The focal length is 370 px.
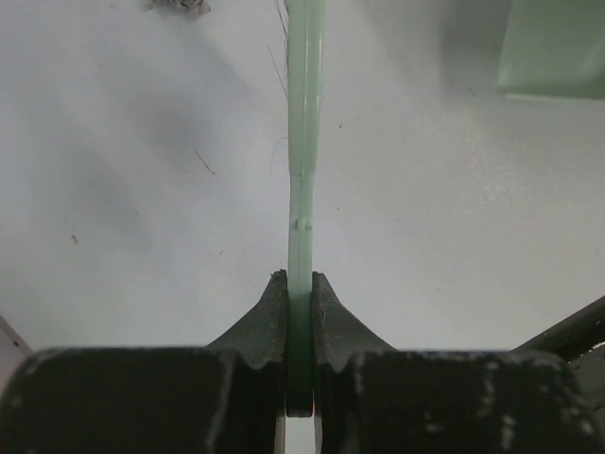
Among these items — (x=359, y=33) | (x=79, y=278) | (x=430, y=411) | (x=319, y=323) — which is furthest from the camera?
(x=79, y=278)

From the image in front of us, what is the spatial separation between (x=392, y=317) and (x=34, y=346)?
346mm

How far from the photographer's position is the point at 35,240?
1.091ft

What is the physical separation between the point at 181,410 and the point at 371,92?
0.320 meters

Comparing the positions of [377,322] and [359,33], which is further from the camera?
[377,322]

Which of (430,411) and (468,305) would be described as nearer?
(430,411)

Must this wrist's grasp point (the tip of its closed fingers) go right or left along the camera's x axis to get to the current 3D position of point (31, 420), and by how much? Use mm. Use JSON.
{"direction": "left", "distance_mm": 21}

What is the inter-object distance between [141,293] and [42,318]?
0.100 meters

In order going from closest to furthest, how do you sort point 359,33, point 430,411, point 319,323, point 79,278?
point 430,411
point 319,323
point 359,33
point 79,278

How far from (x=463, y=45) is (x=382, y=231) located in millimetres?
172

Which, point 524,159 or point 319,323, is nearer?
point 319,323

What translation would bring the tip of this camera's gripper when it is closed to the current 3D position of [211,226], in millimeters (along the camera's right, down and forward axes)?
(-84, -21, 183)

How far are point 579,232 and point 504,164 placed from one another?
0.099m

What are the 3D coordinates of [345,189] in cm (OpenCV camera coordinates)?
(3.5, -3.6, 32.9)

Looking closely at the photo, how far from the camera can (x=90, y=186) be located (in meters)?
0.325

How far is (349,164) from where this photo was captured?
0.325 meters

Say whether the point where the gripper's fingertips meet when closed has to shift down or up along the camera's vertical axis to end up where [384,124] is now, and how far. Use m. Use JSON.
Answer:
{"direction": "up", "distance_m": 0.110}

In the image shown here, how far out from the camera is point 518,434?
0.029m

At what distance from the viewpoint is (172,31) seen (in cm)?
30.3

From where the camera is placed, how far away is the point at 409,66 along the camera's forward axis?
12.24 inches

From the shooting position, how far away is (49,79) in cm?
30.8

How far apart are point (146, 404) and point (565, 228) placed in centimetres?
40.1

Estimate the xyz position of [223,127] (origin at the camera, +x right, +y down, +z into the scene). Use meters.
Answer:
(-0.071, -0.089, 0.318)

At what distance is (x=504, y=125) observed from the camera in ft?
1.055

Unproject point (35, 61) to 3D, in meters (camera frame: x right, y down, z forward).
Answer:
(-0.227, -0.141, 0.305)

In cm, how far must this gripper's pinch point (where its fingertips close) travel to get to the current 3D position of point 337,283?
19.9

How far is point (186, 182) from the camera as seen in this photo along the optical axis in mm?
325
